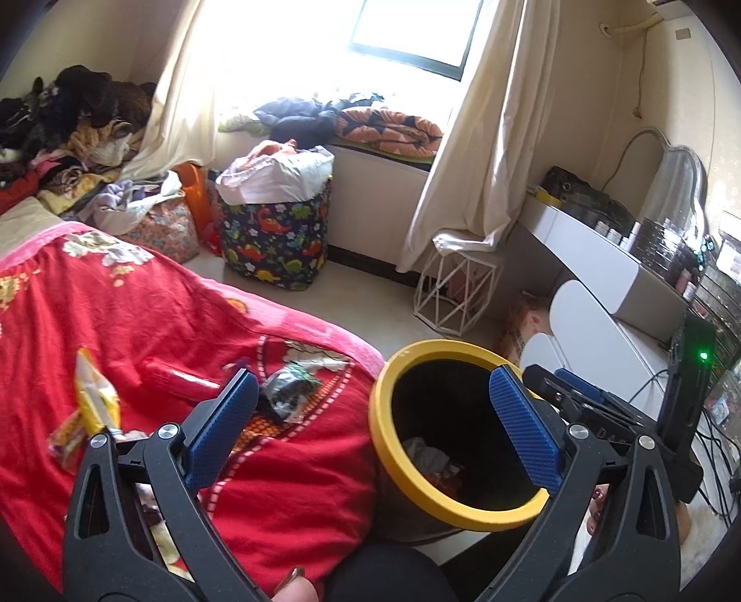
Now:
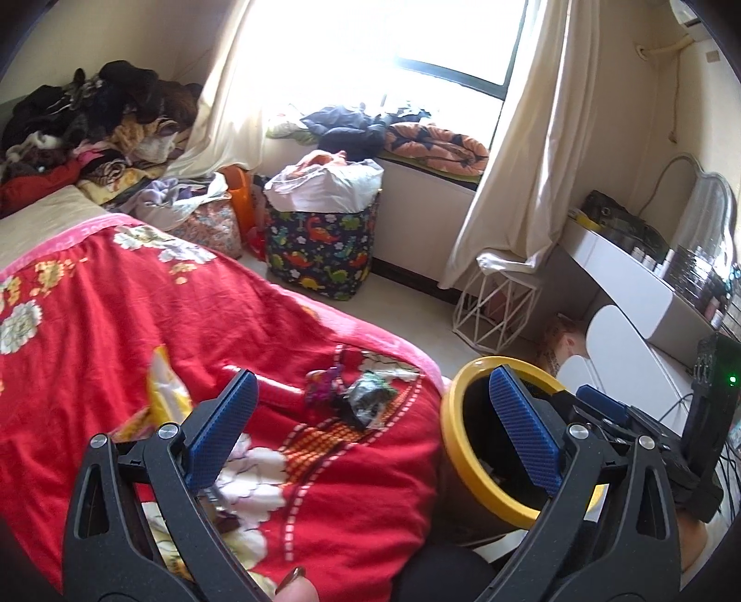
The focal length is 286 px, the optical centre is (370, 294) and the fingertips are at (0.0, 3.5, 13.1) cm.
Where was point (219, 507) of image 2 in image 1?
[141, 501]
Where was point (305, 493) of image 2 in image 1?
[220, 490]
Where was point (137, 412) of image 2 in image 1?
[73, 413]
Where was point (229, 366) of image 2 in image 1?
[151, 364]
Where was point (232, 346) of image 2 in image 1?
[160, 344]
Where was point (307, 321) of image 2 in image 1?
[231, 313]
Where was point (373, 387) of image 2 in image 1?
[293, 379]
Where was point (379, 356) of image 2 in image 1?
[304, 346]
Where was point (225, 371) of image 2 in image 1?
[148, 369]
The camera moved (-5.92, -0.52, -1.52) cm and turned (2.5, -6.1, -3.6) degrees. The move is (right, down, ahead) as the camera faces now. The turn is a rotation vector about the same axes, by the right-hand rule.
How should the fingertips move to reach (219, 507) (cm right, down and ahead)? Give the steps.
Same point in image 1: (141, 501)
Lens distortion: too large to triangulate
Depth ≈ 14.8 cm
Right of the camera ≈ -11.4 cm
Down from the camera ≈ 16.2 cm
Offset = (right, down, depth) − fingertips = (-11.4, 16.2, 14.8) − (0.0, 3.5, 13.1) = (-11.4, 12.7, 1.7) cm
Would closing now pinch that exact spot? no
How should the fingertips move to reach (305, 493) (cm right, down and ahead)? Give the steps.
Same point in image 1: (220, 490)
Lens distortion: too large to triangulate
Depth ≈ 18.7 cm
Right of the camera ≈ -5.3 cm
Down from the camera ≈ 16.3 cm
Offset = (right, down, depth) − fingertips = (-5.3, 16.3, 18.7) − (0.0, 3.5, 13.1) = (-5.3, 12.8, 5.6) cm
Would closing now pinch that exact spot? no
